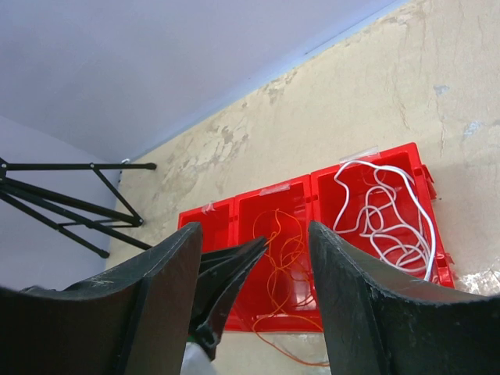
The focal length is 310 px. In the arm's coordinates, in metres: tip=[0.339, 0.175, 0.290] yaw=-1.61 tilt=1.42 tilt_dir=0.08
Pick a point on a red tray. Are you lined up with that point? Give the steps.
Red tray: at (309, 197)
Spot straight below the gripper: (410, 301)
Error right in the image ≈ -0.066 m
Error up in the image ≈ 0.115 m
Image right, in the arm's axes = (cos(yaw), sin(yaw)) = (cos(-1.61), sin(-1.61)) = (-0.039, -0.999)
Image up, in the arm's axes = (-sin(yaw), cos(yaw)) = (0.999, -0.039)
Move = error right × image right + error up × image up = -0.066 × (-0.039, -0.999) + 0.115 × (0.999, -0.039) = (0.117, 0.061) m
Target = tip + move = (0.339, 0.175) + (0.117, 0.061) = (0.456, 0.236) m
Length of the move = √(0.117² + 0.061²) = 0.132 m
Lined up (within 0.02 m)? 0.132 ≥ 0.02, so no
